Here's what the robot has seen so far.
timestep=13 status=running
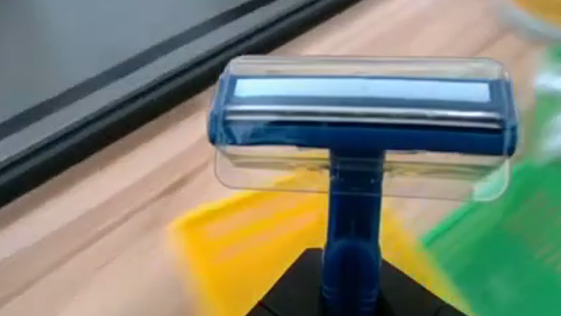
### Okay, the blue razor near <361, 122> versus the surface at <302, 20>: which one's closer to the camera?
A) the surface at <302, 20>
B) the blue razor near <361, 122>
B

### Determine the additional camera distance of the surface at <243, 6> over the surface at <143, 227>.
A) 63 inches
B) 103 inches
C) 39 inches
A

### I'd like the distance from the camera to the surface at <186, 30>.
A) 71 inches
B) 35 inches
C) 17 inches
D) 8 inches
A

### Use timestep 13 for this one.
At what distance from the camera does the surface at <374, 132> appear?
2 inches

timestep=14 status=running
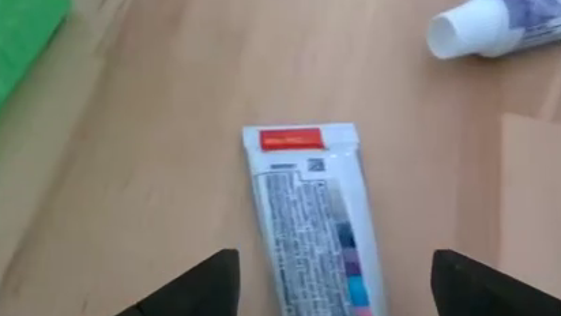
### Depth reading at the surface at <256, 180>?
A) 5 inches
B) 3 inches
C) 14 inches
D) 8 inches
A

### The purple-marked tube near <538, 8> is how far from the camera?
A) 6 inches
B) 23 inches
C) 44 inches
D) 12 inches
A

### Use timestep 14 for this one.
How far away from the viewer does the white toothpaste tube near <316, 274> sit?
5 inches

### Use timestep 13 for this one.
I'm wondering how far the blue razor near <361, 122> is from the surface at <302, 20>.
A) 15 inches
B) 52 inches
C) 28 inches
A

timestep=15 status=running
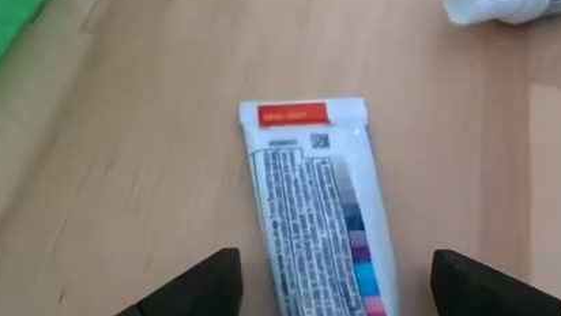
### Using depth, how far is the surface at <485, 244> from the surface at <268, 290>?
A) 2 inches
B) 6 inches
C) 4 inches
A

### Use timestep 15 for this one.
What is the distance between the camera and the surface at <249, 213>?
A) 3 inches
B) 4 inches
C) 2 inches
B

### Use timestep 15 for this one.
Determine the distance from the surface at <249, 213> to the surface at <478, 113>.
3 inches

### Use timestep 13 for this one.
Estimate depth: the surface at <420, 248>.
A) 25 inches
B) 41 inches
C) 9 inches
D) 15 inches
C

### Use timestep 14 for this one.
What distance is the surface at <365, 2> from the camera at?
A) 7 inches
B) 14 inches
A

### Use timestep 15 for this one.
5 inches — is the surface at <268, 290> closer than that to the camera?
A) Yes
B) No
A

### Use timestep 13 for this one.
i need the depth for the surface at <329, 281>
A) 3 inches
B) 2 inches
A

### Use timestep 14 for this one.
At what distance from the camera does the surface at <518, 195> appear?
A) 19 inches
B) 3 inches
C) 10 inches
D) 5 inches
D

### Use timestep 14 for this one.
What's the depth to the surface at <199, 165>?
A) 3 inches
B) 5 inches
B

